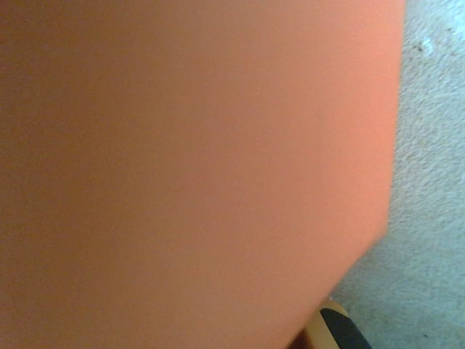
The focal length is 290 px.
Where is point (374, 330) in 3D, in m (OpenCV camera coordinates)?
(0.034, 0.038, 0.068)

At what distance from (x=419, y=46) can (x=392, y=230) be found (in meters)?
0.037

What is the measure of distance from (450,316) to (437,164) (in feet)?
0.101

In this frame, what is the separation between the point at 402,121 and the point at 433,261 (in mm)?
29

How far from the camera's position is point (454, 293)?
0.056 meters

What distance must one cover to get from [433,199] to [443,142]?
0.011 m

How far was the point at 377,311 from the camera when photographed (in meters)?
0.067

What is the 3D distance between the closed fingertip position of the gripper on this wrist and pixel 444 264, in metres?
0.058

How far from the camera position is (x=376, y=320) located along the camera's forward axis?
67 mm

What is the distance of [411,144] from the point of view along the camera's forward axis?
0.187 feet

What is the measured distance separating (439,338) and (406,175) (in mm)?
34

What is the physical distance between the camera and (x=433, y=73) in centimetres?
5.3

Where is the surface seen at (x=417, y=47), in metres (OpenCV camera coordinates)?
(0.036, -0.024, 0.054)

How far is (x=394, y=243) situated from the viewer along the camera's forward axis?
0.203ft

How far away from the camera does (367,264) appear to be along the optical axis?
0.066 m

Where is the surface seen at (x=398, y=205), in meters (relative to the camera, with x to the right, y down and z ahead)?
(0.036, 0.007, 0.060)

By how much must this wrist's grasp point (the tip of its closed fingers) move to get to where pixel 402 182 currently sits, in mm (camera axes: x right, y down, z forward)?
(35, -32, -35)

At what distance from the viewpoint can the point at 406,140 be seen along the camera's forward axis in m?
0.058

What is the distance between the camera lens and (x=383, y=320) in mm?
66
